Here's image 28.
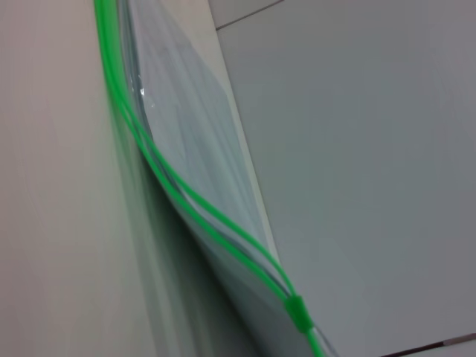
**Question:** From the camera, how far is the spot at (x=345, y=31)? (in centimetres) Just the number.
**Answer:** 49.8

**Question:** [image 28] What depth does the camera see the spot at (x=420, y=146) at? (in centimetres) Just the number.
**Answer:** 44.9

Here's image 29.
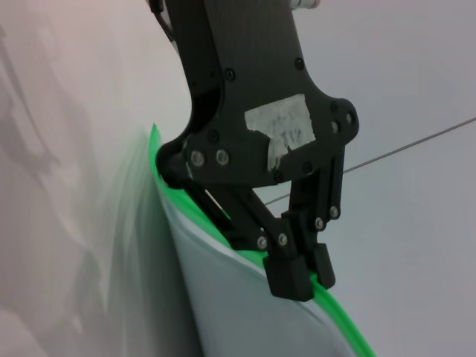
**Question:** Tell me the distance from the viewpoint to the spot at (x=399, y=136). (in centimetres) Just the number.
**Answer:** 55.3

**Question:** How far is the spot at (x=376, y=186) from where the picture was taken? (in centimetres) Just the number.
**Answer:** 53.9

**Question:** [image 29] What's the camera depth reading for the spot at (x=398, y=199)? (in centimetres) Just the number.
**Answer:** 52.9

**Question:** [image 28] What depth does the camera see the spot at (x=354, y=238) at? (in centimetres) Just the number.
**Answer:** 45.0

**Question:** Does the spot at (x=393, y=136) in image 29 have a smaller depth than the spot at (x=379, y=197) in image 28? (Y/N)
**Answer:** N

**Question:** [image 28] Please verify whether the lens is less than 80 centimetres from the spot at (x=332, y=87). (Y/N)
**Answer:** Y

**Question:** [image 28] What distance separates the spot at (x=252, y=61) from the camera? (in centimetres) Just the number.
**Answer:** 52.3

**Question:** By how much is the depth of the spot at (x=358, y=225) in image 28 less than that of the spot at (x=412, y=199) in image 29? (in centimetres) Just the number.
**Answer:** 7.4

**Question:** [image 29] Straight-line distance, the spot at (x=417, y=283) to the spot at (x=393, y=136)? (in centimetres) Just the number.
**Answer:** 17.7

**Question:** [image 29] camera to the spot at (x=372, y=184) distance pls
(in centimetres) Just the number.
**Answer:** 54.1

